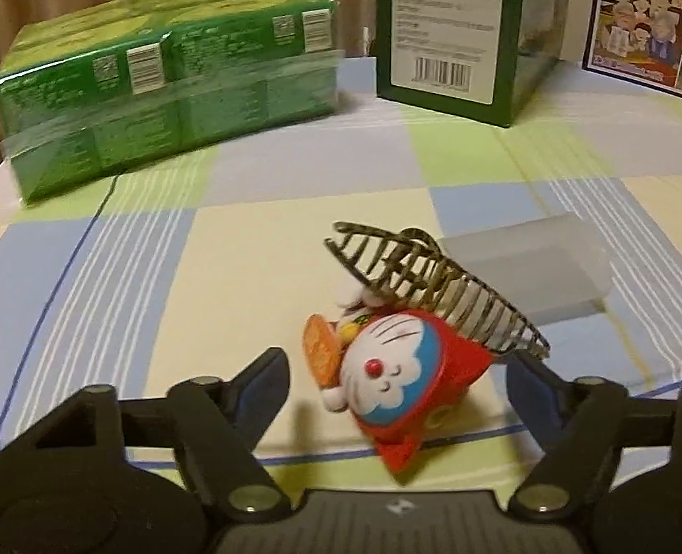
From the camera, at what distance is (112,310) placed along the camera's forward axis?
0.750 ft

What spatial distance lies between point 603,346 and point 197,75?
0.297 metres

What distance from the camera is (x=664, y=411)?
80mm

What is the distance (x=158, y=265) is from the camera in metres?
0.253

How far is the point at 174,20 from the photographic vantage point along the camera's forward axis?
30.2cm

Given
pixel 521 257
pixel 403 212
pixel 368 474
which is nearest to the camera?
pixel 368 474

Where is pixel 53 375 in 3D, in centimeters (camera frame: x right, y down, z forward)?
(-13.4, 4.7, 19.7)

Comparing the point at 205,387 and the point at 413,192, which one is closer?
the point at 205,387

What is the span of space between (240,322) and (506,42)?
0.275m

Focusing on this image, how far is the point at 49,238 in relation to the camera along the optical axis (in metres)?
0.273

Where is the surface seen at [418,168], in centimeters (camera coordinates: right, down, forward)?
(5.1, -7.2, 31.8)

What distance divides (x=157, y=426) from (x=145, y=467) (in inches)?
3.38

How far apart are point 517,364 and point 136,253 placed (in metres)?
0.215

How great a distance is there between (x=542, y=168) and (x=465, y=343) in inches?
8.30

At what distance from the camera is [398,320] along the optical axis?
162mm

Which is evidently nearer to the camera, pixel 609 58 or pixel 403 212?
pixel 403 212

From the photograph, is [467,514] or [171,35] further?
[171,35]

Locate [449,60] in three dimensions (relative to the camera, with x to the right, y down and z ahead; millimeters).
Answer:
(83, -170, 355)

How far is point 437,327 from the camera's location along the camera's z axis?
15.9 centimetres

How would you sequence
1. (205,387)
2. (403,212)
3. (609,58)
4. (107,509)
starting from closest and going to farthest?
1. (107,509)
2. (205,387)
3. (403,212)
4. (609,58)

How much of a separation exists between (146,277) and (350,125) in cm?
20.5

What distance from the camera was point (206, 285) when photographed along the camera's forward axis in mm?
240

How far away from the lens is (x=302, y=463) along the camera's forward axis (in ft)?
0.557
